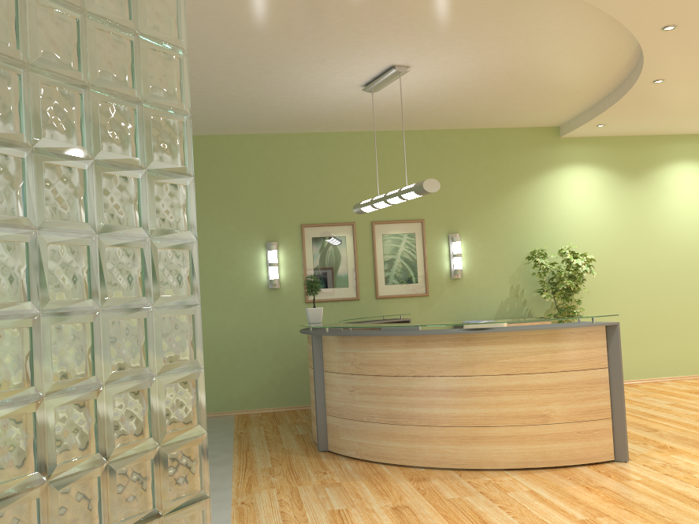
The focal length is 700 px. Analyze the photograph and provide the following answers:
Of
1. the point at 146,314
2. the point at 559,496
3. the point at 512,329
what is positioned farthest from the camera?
the point at 512,329

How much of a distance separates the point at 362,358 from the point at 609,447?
6.67 feet

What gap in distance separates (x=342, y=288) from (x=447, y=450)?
3749mm

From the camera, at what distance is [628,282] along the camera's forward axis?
951 centimetres

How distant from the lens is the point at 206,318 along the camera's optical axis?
339 inches

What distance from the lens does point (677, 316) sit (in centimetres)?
960

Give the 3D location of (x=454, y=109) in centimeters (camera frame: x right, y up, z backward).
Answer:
(123, 178, -827)

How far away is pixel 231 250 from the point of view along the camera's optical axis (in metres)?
8.69

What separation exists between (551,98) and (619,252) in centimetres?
264

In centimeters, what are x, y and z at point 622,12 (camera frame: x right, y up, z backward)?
(199, 182, -519)

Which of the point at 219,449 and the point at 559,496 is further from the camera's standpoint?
the point at 219,449

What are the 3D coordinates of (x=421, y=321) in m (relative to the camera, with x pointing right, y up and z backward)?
(0.92, -0.76, -9.03)

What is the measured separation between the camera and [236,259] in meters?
8.70

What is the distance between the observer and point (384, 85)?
6937 mm

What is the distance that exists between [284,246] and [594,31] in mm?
4391

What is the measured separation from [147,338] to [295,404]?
22.7 feet

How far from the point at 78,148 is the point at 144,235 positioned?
0.31 meters

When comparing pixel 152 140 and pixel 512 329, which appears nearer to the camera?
pixel 152 140

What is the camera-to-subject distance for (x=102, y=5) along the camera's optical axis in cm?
193

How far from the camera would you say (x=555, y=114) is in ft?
28.9

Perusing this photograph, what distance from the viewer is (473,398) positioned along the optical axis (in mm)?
5372

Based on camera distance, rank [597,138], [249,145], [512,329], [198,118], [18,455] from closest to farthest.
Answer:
1. [18,455]
2. [512,329]
3. [198,118]
4. [249,145]
5. [597,138]

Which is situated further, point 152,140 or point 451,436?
point 451,436
